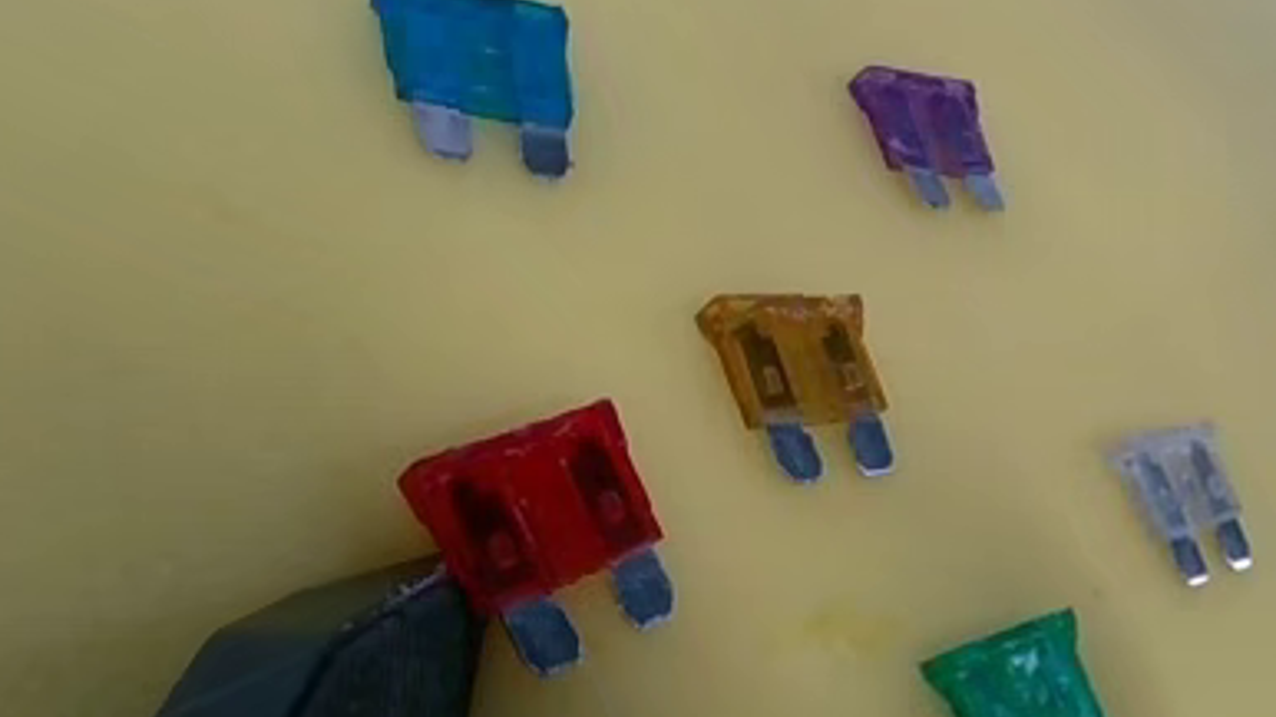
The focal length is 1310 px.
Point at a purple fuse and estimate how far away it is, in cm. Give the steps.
Location: (923, 117)
Opposite edges: (908, 70), (942, 205)
Span in pixels = √((942 - 908)² + (205 - 70)²) = 139 px
Real span ≈ 1.7 cm
Distance from the camera = focal length · real span / span in pixels = 1310 · 1.7 / 139 = 16.0 cm
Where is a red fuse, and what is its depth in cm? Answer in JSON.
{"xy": [533, 510], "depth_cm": 9.7}
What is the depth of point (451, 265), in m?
0.113
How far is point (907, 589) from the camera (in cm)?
12.6
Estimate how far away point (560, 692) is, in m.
0.100
